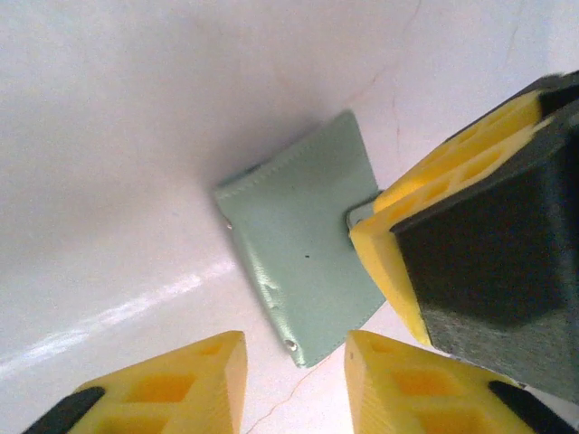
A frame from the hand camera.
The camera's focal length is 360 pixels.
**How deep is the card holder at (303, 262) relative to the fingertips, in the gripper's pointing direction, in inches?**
3.0 in forward.

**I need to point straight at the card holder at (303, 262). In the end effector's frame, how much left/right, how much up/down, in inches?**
0.2 in right / 0.9 in down.

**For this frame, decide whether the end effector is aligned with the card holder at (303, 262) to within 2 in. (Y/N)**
Y.

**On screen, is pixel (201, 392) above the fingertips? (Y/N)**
N.

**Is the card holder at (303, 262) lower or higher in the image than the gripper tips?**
Higher.

